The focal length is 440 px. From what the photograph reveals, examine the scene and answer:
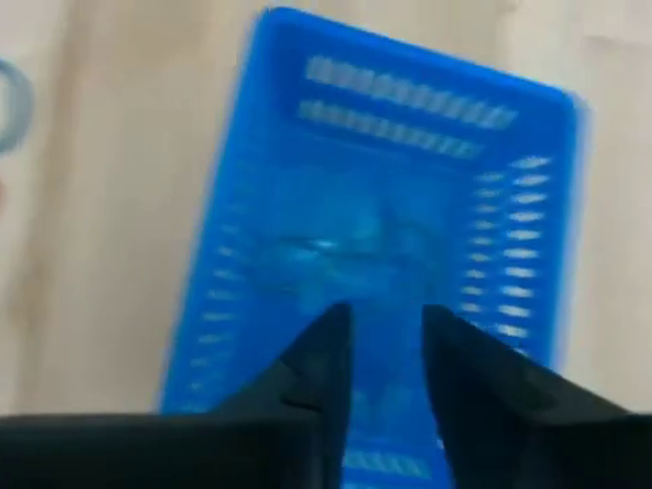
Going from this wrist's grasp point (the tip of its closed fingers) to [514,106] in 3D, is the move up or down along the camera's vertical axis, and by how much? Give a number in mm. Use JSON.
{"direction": "up", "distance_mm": 67}

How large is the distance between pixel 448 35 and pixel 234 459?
22.3 cm

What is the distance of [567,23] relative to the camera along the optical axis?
22.3cm

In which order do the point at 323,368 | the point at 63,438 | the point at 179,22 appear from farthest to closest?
1. the point at 179,22
2. the point at 323,368
3. the point at 63,438

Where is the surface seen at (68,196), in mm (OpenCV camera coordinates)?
(-101, -19, 176)

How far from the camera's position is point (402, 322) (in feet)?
0.613

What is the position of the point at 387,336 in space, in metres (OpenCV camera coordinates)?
(0.026, 0.039, 0.185)

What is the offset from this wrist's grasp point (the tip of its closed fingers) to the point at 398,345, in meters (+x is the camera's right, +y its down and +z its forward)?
(0.015, 0.024, 0.076)

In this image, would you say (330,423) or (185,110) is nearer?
(330,423)

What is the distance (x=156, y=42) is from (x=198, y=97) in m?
0.029

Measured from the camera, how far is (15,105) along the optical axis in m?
0.177

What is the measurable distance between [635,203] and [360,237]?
147mm

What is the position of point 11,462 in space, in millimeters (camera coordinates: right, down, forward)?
(-25, 18, 36)

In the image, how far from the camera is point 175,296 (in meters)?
0.177

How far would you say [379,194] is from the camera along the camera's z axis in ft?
0.631

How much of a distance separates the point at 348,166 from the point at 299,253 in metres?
0.043

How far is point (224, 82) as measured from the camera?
0.628 ft

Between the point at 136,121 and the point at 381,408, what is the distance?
0.154m

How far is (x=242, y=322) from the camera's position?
0.578 feet

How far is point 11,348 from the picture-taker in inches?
6.55

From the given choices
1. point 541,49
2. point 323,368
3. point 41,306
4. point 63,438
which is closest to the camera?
point 63,438

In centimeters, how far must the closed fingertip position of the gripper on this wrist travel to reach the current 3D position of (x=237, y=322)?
8.3

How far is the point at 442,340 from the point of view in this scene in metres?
0.087

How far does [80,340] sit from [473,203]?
16.8 cm

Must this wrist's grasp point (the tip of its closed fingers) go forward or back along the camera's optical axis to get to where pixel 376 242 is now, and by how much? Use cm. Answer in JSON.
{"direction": "forward", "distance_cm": 8.2}

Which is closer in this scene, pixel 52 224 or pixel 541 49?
pixel 52 224
